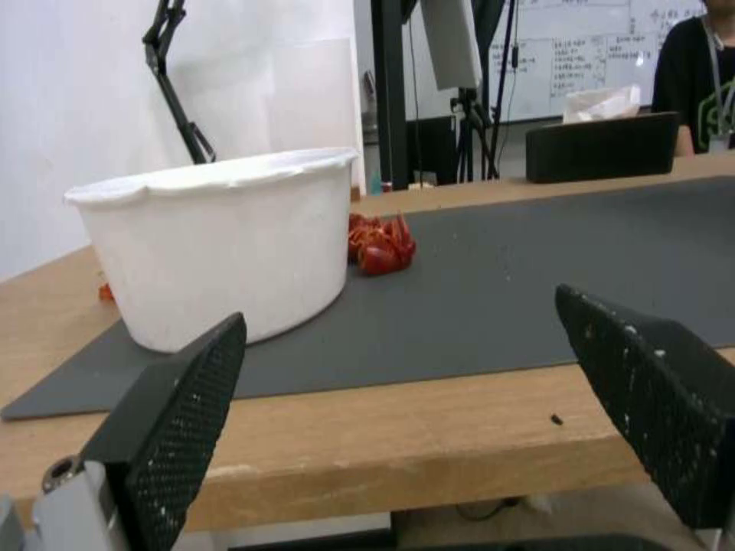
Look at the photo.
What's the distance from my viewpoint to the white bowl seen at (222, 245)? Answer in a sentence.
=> Its depth is about 233 mm.
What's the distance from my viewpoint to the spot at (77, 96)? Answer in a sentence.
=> Its depth is about 731 mm.
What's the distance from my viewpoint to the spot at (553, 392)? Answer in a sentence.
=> Its depth is about 189 mm.
